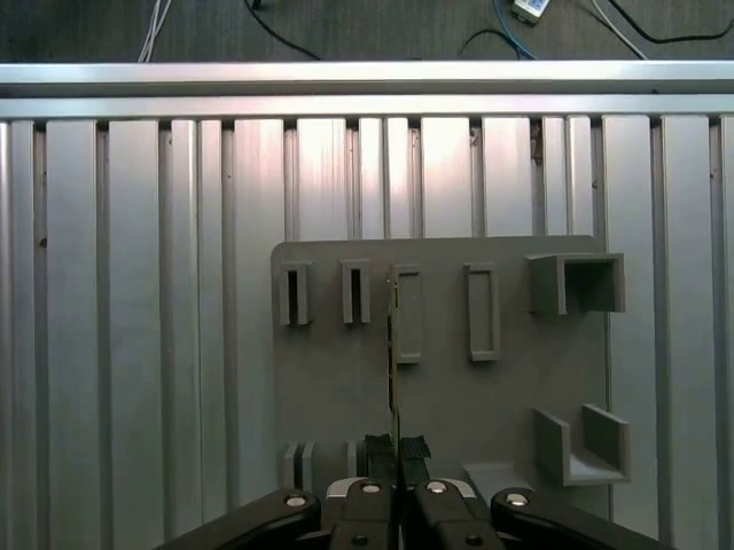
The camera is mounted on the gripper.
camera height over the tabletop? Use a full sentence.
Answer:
The lens's height over the tabletop is 11.4 in.
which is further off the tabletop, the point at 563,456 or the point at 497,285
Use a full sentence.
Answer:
Of the point at 563,456 and the point at 497,285, the point at 563,456 is higher.
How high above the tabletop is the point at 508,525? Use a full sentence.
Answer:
The point at 508,525 is 7.4 in above the tabletop.
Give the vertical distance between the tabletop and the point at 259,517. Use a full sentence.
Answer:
Measured up from the tabletop, the point at 259,517 is at 7.6 in.
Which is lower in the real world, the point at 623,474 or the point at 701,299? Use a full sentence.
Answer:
The one that's lower is the point at 701,299.
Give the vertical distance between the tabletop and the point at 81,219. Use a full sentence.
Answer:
The point at 81,219 is 0.0 in above the tabletop.
